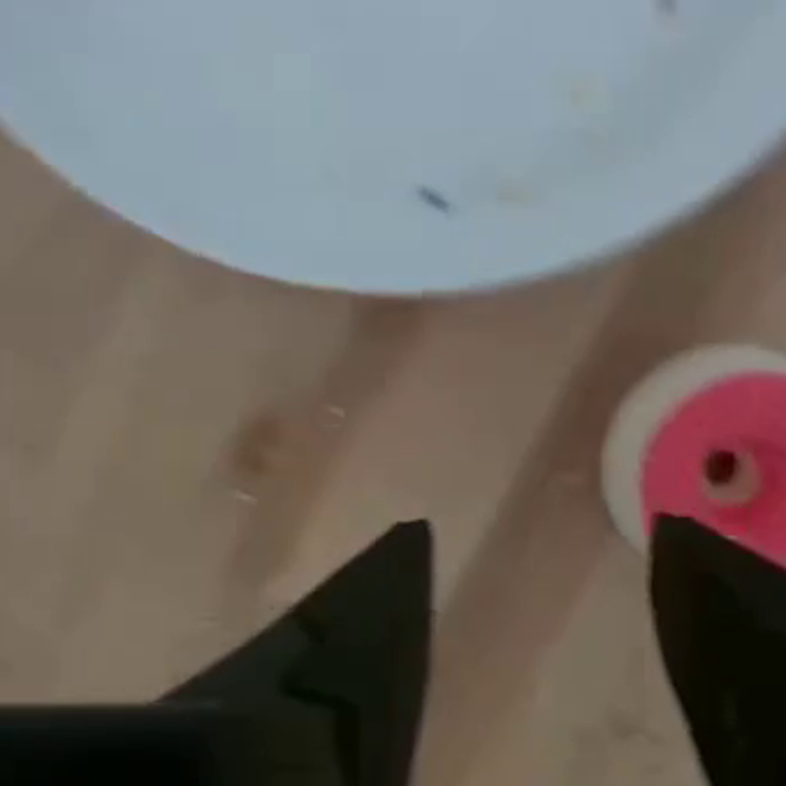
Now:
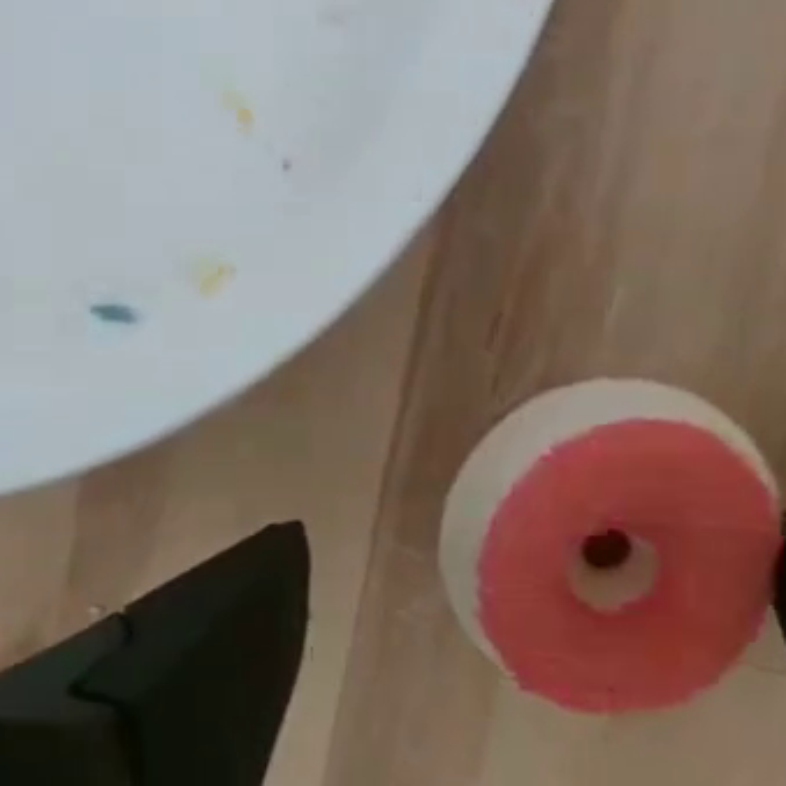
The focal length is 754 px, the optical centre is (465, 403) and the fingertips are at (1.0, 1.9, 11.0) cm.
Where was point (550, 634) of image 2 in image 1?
[683, 508]
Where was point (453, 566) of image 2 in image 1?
[618, 445]
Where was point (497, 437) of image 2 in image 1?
[669, 367]
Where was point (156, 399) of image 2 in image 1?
[448, 268]
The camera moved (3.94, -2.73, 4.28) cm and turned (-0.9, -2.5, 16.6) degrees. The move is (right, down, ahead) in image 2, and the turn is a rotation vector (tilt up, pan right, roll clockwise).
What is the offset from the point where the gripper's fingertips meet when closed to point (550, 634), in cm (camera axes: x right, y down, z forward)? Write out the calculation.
Same point in image 1: (683, 508)
Lens distortion: small
Corrected for the turn = (683, 508) rotated by (0.9, 2.5, -16.6) degrees = (738, 425)
Shift in y = 425 - 634 = -209 px
Pixels from centre = 425 - 403 = 22 px
Depth = (focal length * move down - pixels from centre * move ahead) / shift = (754 * (-2.73) - 22 * 4.28) / (-209) = (-2058.42 - 94.16) / (-209) = -2152.58 / (-209) = 10.3 cm
Right of the camera = (x - centre x) * depth / focal length = (550 - 465) * 10.3 / 754 = 1.2 cm
Down from the camera = (y - centre y) * depth / focal length = (634 - 403) * 10.3 / 754 = 3.2 cm
From the fingertips = (right, down, depth) - fingertips = (1.2, 3.2, 10.3) - (1.0, 1.9, 11.0) = (0.2, 1.3, -0.7) cm
Between the fingers? yes
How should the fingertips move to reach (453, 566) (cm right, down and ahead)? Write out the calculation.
Same point in image 1: (618, 445)
Lens distortion: small
Corrected for the turn = (618, 445) rotated by (0.9, 2.5, -16.6) degrees = (656, 383)
Shift in x = 656 - 453 = 203 px
Pixels from centre = 656 - 465 = 191 px
Depth = (focal length * move right - pixels from centre * move ahead) / shift = (754 * 3.94 - 191 * 4.28) / 203 = (2970.76 - 817.48) / 203 = 2153.28 / 203 = 10.6 cm
Right of the camera = (x - centre x) * depth / focal length = (453 - 465) * 10.6 / 754 = -0.2 cm
Down from the camera = (y - centre y) * depth / focal length = (566 - 403) * 10.6 / 754 = 2.3 cm
From the fingertips = (right, down, depth) - fingertips = (-0.2, 2.3, 10.6) - (1.0, 1.9, 11.0) = (-1.2, 0.4, -0.4) cm
Between the fingers? yes
